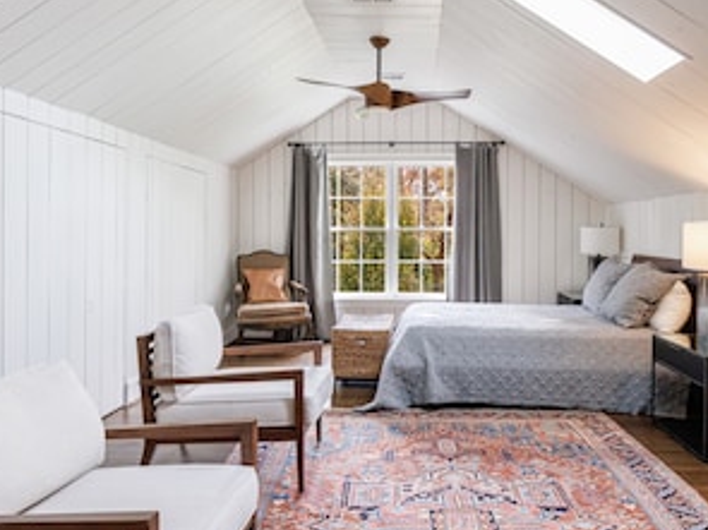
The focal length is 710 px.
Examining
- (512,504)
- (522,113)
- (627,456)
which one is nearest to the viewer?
(512,504)

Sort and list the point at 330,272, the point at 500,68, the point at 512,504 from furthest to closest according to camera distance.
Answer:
the point at 330,272 > the point at 500,68 > the point at 512,504

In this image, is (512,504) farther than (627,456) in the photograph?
No

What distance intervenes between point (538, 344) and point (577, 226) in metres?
3.15

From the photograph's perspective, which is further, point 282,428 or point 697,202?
point 697,202

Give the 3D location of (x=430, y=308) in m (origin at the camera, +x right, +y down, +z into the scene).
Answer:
(0.63, 0.34, 5.61)

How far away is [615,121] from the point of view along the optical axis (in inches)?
170

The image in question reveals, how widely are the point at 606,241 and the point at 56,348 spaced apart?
4809mm

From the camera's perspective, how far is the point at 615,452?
3599 millimetres

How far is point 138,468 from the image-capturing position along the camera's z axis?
7.69ft

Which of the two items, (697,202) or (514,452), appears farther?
(697,202)

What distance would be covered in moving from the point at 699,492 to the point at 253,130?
475 cm

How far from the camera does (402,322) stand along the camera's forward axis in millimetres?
5089

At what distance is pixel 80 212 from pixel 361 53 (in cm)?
245

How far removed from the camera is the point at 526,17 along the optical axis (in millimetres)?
3660

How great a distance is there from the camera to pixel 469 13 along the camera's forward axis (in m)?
4.08

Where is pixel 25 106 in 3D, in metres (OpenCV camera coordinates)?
(-1.64, -0.80, 3.70)

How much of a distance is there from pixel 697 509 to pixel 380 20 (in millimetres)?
3393

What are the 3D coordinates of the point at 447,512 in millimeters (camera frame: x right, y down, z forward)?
(394, 1012, 2897)

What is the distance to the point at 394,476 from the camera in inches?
131

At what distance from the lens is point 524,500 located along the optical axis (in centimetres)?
300

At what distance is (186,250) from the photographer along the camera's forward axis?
6215mm

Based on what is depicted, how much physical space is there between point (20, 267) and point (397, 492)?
2174mm
